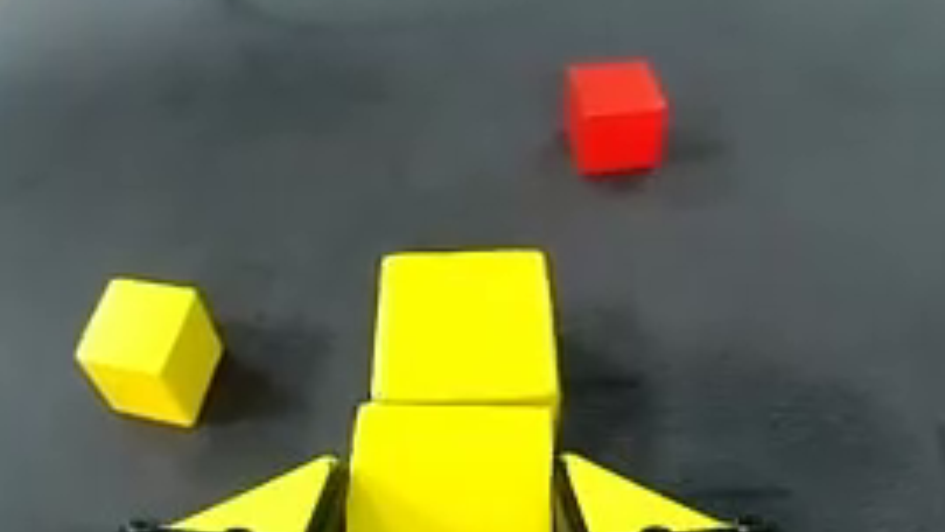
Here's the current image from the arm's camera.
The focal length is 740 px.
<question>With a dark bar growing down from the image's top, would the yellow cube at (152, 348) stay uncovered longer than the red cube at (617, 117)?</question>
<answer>Yes</answer>
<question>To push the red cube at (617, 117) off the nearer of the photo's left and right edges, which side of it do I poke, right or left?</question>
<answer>Left</answer>
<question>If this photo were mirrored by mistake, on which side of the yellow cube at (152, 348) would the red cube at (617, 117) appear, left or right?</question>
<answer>Left</answer>
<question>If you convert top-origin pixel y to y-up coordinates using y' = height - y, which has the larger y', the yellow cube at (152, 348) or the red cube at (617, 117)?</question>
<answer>The red cube</answer>
